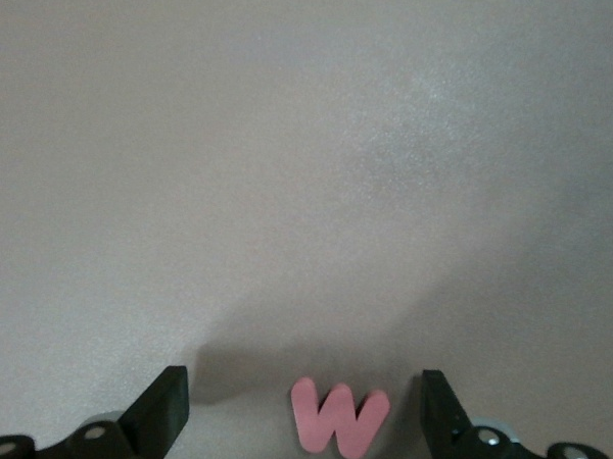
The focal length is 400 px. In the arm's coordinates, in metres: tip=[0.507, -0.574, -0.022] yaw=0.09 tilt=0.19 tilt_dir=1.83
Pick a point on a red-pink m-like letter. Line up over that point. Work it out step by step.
Red-pink m-like letter: pixel (338, 418)
Where the gripper would land: (305, 388)
Gap right in the picture ≈ 0.014 m
Gap up in the picture ≈ -0.005 m
Picture right, in the arm's axes = (cos(yaw), sin(yaw)) = (cos(0.09), sin(0.09)) = (0.996, 0.090)
Picture up, in the arm's axes = (-sin(yaw), cos(yaw)) = (-0.090, 0.996)
Move = gap right × picture right + gap up × picture up = 0.014 × (0.996, 0.090) + (-0.005) × (-0.090, 0.996) = (0.014, -0.004) m
Target = tip + move = (0.507, -0.574) + (0.014, -0.004) = (0.521, -0.578) m
Distance to move = √(0.014² + (-0.004)²) = 0.015 m
Lined up before moving (within 0.02 m)? 0.015 < 0.02, so yes
